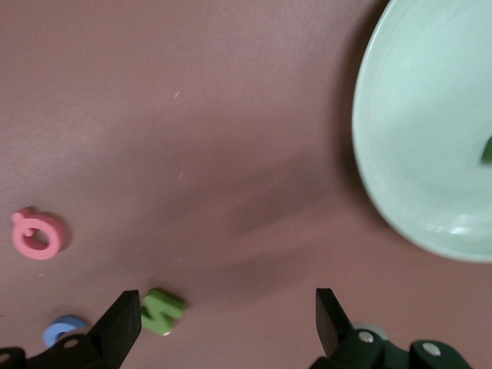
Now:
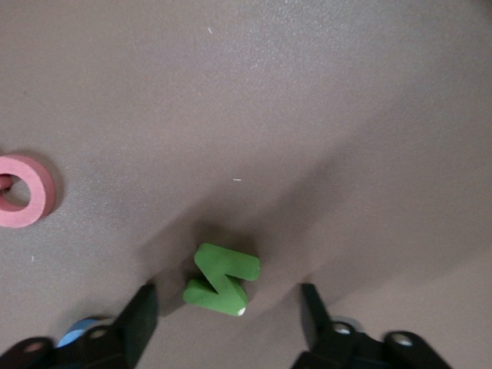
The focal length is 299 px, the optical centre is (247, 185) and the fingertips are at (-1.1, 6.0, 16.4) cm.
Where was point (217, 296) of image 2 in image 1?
[154, 323]
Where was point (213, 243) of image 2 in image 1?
[159, 289]
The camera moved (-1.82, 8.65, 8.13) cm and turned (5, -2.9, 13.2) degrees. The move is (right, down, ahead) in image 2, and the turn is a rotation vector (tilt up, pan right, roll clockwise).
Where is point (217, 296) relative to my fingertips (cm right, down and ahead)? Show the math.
Same point in image 1: (154, 323)
Lens distortion: small
Corrected for the turn = (154, 323) rotated by (-5, 2.9, -13.2) degrees = (204, 371)
Parallax in y = 371 - 296 = 75 px
Pixels from centre = 371 - 185 = 186 px
Depth = (focal length · move down - pixels from centre · move ahead) / parallax = (299 · 8.65 - 186 · 8.13) / 75 = (2586.35 - 1512.18) / 75 = 1074.17 / 75 = 14.3 cm
Right of the camera = (x - centre x) · depth / focal length = (217 - 247) · 14.3 / 299 = -1.4 cm
Down from the camera = (y - centre y) · depth / focal length = (296 - 185) · 14.3 / 299 = 5.3 cm
Offset = (right, down, depth) - fingertips = (-1.4, 5.3, 14.3) - (-1.1, 6.0, 16.4) = (-0.3, -0.7, -2.1) cm
Is that point where the fingertips would close? yes
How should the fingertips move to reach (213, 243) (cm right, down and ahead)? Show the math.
Same point in image 1: (159, 289)
Lens distortion: small
Corrected for the turn = (159, 289) rotated by (-5, 2.9, -13.2) degrees = (202, 334)
Parallax in y = 334 - 243 = 91 px
Pixels from centre = 334 - 185 = 149 px
Depth = (focal length · move down - pixels from centre · move ahead) / parallax = (299 · 8.65 - 149 · 8.13) / 91 = (2586.35 - 1211.37) / 91 = 1374.98 / 91 = 15.1 cm
Right of the camera = (x - centre x) · depth / focal length = (213 - 247) · 15.1 / 299 = -1.7 cm
Down from the camera = (y - centre y) · depth / focal length = (243 - 185) · 15.1 / 299 = 2.9 cm
Offset = (right, down, depth) - fingertips = (-1.7, 2.9, 15.1) - (-1.1, 6.0, 16.4) = (-0.6, -3.1, -1.3) cm
Is that point where the fingertips would close? no
